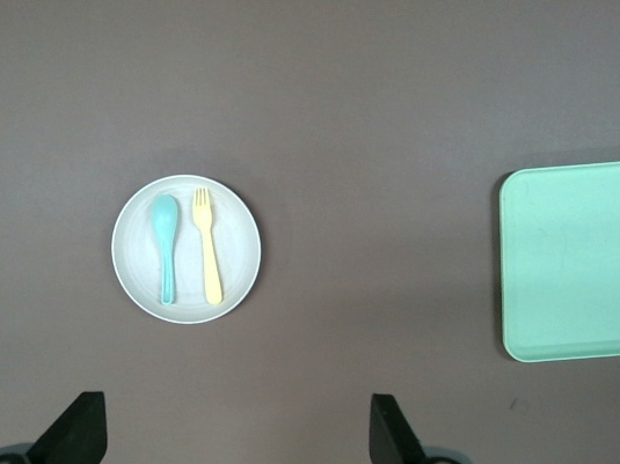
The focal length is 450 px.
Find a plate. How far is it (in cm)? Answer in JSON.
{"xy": [234, 232], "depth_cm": 61.1}
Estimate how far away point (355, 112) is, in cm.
59.3
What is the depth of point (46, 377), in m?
0.64
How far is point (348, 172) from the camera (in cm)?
60.1
